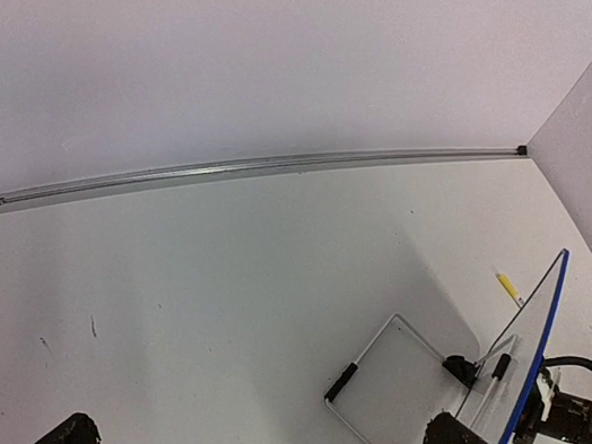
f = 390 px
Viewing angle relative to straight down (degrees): 38
